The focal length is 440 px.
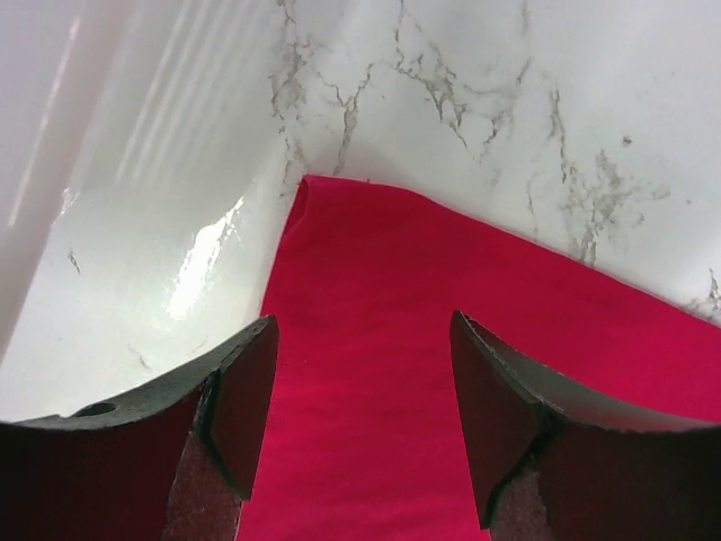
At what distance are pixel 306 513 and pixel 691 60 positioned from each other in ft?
0.783

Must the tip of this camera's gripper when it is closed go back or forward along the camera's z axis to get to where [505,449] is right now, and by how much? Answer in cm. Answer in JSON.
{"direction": "back", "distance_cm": 5.8}

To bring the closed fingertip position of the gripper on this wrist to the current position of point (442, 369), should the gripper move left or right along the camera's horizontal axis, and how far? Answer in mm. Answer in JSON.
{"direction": "right", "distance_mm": 33}

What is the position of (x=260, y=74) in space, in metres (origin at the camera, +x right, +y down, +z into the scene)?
(-0.034, -0.063, 0.141)

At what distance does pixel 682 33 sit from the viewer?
0.468 feet

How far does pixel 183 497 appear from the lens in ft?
0.245

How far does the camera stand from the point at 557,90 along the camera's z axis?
0.482 feet

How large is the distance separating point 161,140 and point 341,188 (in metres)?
0.062

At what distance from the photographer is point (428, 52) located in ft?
0.462

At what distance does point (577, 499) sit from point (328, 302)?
0.118 meters

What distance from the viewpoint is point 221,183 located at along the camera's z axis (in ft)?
0.501

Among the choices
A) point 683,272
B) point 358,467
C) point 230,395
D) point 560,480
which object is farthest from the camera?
point 358,467

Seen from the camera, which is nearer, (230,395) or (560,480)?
(560,480)

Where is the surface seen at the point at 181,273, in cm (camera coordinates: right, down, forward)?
(-6.9, 0.0, 16.4)

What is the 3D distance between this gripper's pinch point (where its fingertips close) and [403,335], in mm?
32

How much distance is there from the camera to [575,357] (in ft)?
0.605

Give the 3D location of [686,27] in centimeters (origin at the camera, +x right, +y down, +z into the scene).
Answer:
(10.4, -8.0, 14.2)

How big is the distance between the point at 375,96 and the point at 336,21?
25 mm

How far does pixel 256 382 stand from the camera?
0.122 m

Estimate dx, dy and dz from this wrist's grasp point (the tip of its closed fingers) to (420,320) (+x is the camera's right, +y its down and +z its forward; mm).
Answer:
(23, 0, 25)

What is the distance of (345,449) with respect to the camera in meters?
0.196

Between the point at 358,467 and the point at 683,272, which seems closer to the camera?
the point at 683,272

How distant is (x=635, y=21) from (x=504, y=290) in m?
0.099

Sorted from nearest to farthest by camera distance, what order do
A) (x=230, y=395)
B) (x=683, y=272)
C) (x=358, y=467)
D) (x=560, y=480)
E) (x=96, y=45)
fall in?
(x=560, y=480) < (x=230, y=395) < (x=96, y=45) < (x=683, y=272) < (x=358, y=467)

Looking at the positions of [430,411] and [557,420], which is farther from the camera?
[430,411]

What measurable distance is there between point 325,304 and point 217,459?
84mm

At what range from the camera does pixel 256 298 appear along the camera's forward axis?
0.555ft
